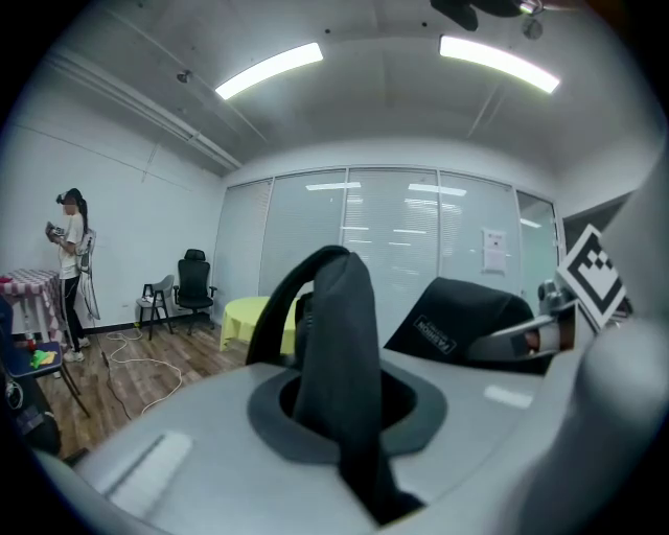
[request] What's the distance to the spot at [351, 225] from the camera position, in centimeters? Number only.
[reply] 179.0
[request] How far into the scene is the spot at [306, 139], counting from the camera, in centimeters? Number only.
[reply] 201.9
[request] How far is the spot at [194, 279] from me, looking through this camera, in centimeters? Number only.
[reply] 205.7
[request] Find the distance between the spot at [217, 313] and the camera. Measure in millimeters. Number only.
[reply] 2287
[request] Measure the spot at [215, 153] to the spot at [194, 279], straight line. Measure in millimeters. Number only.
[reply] 2091
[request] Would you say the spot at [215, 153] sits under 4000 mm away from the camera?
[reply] Yes
